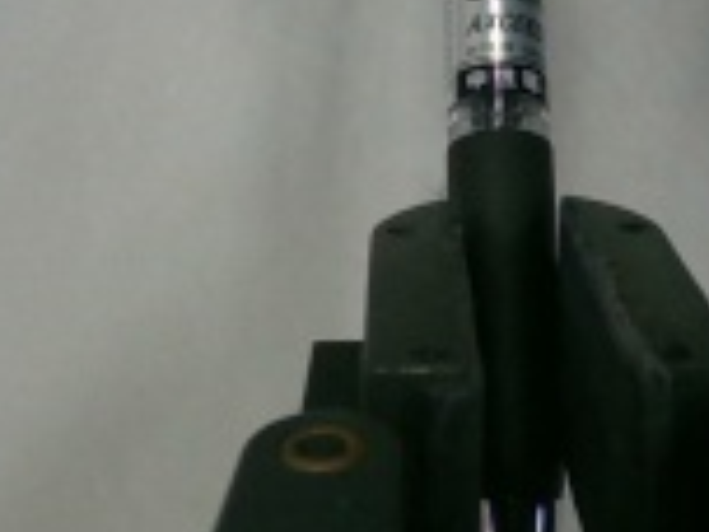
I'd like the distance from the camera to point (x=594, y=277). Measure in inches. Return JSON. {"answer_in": 3.4}
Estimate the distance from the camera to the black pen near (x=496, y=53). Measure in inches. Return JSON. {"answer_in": 3.8}
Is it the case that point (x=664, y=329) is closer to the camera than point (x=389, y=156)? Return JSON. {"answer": true}
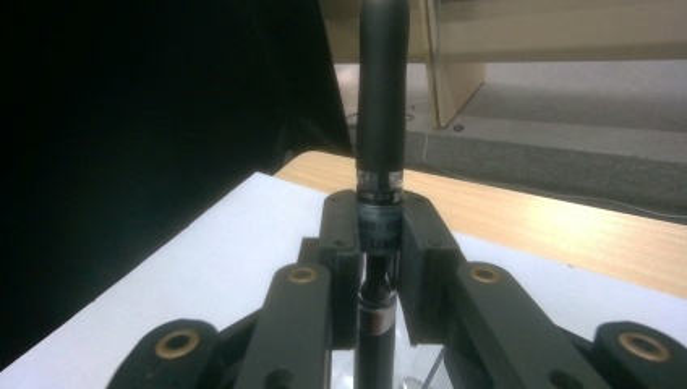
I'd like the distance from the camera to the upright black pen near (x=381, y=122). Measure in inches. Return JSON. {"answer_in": 3.6}
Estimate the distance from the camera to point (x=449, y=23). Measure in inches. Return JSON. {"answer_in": 56.7}
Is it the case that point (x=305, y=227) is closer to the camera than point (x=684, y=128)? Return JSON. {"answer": true}
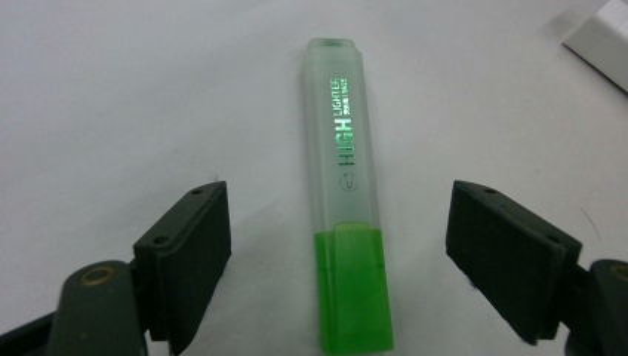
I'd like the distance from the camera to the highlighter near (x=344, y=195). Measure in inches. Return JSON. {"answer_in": 4.6}
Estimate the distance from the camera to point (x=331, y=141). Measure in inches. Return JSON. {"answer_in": 4.9}
